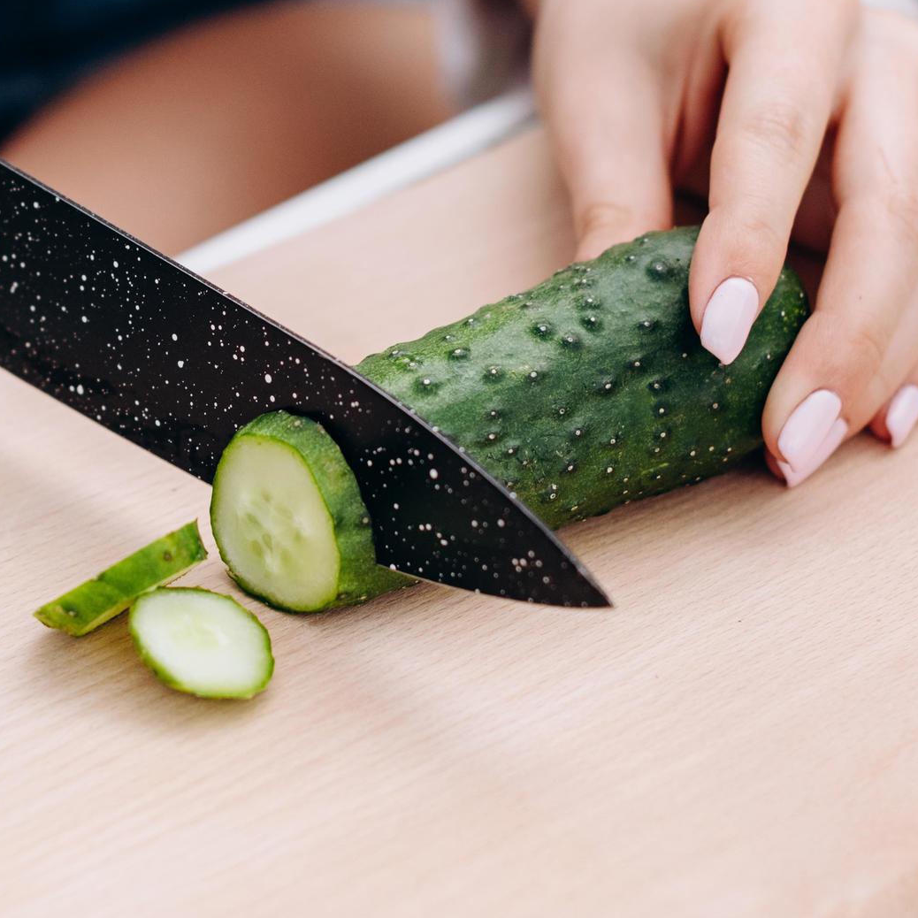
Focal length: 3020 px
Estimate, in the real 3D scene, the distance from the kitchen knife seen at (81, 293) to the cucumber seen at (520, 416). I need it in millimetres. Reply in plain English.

I get 86 mm.

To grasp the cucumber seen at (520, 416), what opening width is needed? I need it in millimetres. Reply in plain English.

It's about 41 mm across.

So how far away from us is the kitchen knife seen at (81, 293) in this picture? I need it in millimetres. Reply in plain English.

Roughly 562 mm from the viewpoint.

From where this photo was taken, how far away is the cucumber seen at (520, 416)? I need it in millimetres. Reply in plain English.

That's 535 mm.

